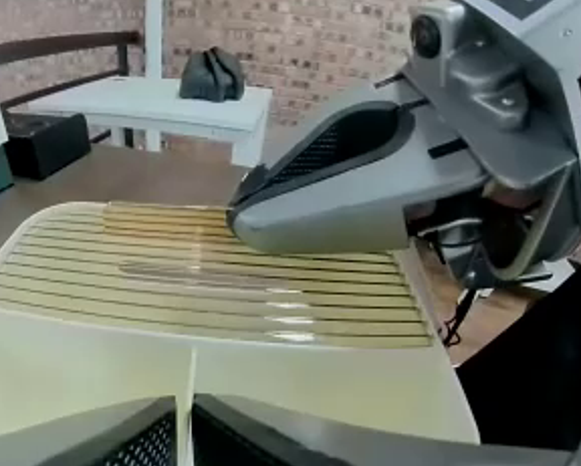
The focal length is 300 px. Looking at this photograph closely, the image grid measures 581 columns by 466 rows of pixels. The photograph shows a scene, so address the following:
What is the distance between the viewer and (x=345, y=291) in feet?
0.59

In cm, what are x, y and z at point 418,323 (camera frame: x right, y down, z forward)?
(7.2, 4.9, 16.8)

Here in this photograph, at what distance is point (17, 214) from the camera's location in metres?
0.30

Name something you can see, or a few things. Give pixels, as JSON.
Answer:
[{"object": "ribbed lid", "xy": [192, 271]}]

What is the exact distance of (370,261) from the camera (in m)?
0.20

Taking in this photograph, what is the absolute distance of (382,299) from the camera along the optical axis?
0.589 ft

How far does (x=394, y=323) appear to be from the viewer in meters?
0.17

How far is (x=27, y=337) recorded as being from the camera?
107 mm

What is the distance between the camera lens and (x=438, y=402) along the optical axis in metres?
0.14

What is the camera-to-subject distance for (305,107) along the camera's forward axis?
1.70 meters
